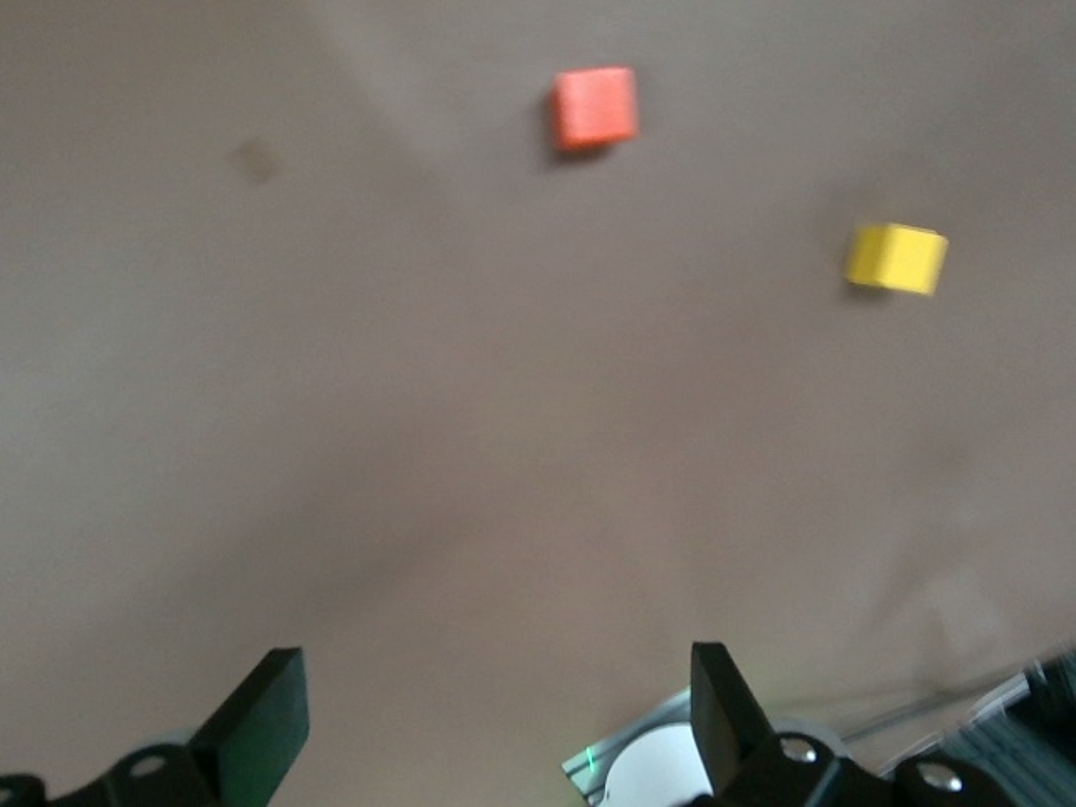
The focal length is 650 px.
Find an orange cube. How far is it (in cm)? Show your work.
Position in the image: (596, 110)
Endpoints: (555, 112), (636, 102)
Span in the image = √((636 − 555)² + (112 − 102)²) = 82 px
Real span ≈ 6.0 cm
Distance from the camera = focal length × real span / span in the image = 650 × 6.0 / 82 = 47.6 cm
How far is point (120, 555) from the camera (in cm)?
55.2
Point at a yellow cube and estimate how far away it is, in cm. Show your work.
Position in the image: (895, 256)
Endpoints: (892, 287), (902, 226)
Span in the image = √((902 − 892)² + (287 − 226)²) = 62 px
Real span ≈ 5.1 cm
Distance from the camera = focal length × real span / span in the image = 650 × 5.1 / 62 = 53.5 cm
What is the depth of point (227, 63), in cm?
46.9
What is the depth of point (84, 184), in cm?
47.4
